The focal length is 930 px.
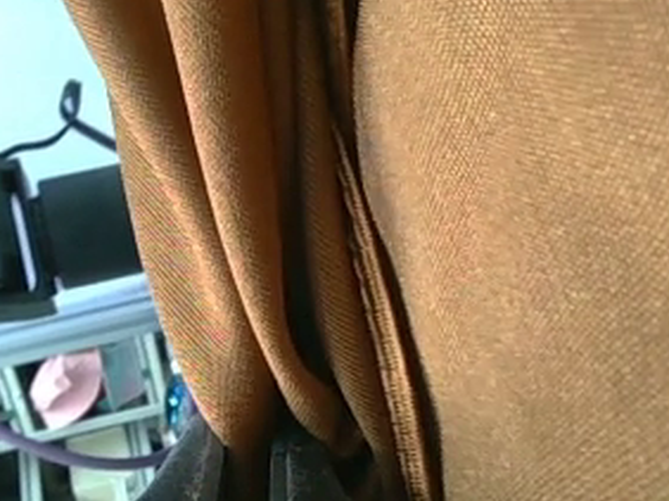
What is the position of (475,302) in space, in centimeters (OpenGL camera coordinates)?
(1.5, -0.6, -10.0)

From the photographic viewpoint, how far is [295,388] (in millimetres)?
120

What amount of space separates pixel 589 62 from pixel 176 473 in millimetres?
68

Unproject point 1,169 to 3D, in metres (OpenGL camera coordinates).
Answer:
(-0.177, 0.042, -0.490)

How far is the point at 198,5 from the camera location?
10.5 centimetres

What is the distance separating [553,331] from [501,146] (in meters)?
0.02

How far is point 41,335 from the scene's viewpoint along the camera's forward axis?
2.543 feet

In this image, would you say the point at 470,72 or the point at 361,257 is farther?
the point at 361,257

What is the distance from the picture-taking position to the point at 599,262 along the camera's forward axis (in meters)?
0.08

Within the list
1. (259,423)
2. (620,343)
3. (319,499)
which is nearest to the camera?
(620,343)

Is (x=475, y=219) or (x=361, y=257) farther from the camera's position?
(x=361, y=257)

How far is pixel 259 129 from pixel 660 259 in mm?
53

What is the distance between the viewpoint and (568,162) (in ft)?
0.27

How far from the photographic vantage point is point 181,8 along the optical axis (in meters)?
0.11

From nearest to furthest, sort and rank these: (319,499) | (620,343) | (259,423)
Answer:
(620,343)
(319,499)
(259,423)

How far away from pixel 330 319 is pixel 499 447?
2.9 centimetres

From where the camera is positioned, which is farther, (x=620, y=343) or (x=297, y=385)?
(x=297, y=385)

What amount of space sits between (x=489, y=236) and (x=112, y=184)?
43.4cm

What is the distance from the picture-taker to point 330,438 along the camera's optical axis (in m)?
0.12

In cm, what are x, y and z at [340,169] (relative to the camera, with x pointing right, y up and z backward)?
(0.1, 1.0, -12.0)

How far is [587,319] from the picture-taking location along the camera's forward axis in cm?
8.3

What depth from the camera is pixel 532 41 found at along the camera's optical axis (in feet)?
0.28

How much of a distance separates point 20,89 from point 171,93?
2.248ft
